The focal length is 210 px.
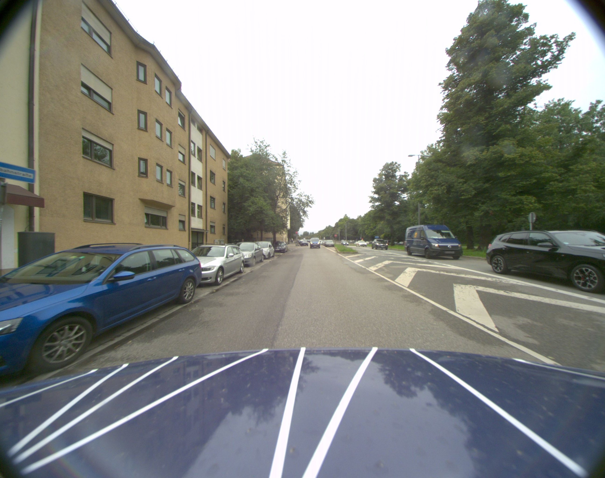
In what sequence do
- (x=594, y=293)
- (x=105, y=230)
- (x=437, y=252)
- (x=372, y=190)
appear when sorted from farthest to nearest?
(x=372, y=190) → (x=437, y=252) → (x=105, y=230) → (x=594, y=293)

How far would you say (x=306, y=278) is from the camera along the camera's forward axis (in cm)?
934

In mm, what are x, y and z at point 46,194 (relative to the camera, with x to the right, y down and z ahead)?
(-9460, -1735, 7804)

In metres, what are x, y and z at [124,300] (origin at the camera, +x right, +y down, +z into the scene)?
(-2.95, 0.97, 3.50)

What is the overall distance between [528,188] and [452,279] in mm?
14107

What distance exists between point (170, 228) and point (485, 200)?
2415 centimetres

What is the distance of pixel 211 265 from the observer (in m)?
7.39

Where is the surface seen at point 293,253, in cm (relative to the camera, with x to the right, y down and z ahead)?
(-119, 148, 2550)

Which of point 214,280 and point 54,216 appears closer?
point 214,280

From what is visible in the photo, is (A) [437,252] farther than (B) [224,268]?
Yes

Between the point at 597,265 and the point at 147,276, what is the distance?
1039 centimetres

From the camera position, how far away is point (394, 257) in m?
17.9

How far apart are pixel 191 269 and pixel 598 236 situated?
60983 millimetres

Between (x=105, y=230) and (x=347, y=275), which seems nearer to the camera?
(x=347, y=275)

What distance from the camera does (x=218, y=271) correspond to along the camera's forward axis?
7509mm

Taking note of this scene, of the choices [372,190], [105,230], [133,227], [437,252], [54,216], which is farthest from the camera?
[372,190]

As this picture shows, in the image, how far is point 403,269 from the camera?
1100 centimetres

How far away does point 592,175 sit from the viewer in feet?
44.0

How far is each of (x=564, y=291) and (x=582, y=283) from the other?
1.56ft

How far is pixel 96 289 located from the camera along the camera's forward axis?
127 inches

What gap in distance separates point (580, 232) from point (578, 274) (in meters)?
47.9

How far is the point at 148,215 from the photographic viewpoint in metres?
13.3

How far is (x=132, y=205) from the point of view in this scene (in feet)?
39.0
